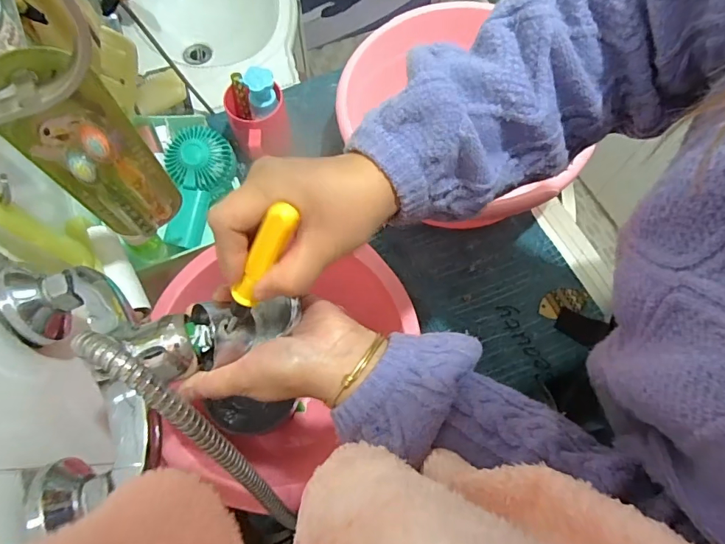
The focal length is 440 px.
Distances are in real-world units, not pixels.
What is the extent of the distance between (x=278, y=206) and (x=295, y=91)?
563 millimetres

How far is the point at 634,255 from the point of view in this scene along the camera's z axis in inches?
9.64

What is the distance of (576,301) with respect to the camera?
588 mm

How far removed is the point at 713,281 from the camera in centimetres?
19.8

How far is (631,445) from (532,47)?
0.802 feet

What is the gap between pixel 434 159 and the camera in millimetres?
253

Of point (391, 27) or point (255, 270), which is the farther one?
point (391, 27)

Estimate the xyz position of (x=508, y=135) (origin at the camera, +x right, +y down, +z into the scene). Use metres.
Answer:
(0.092, -0.086, 0.276)

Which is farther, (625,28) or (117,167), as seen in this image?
(117,167)

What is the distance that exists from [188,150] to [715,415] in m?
0.499

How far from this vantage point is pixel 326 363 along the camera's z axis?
27.5cm

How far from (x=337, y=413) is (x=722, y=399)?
0.625 ft

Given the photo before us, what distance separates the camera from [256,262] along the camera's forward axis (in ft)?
0.829

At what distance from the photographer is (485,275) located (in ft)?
2.029

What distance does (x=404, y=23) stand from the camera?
1.993 ft

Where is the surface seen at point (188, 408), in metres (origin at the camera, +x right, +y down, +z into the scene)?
(-0.099, 0.078, 0.250)

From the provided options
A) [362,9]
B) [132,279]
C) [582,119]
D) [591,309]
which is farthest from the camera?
[362,9]

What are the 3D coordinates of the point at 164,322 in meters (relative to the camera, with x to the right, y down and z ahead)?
(-0.133, 0.034, 0.294)

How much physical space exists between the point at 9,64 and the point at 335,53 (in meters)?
1.693

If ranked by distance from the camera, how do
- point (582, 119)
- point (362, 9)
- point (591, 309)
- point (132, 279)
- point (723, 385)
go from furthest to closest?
point (362, 9) → point (591, 309) → point (132, 279) → point (582, 119) → point (723, 385)

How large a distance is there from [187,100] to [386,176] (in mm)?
619

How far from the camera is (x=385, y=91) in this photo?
0.634 meters

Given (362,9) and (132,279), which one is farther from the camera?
(362,9)
